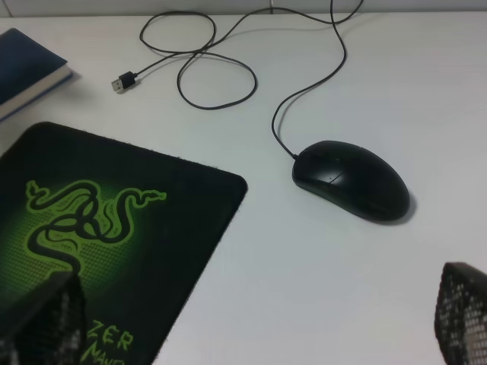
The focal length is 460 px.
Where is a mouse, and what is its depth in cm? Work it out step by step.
Position in the image: (340, 171)
Opposite edges: (301, 152), (409, 206)
Span in the image = sqrt((409 - 301)**2 + (206 - 152)**2) = 121 px
True span ~ 11.0 cm
Depth = focal length * true span / span in the image = 460 * 11.0 / 121 = 41.8 cm
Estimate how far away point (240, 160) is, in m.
0.483
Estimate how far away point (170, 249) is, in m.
0.422
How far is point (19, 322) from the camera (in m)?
0.083
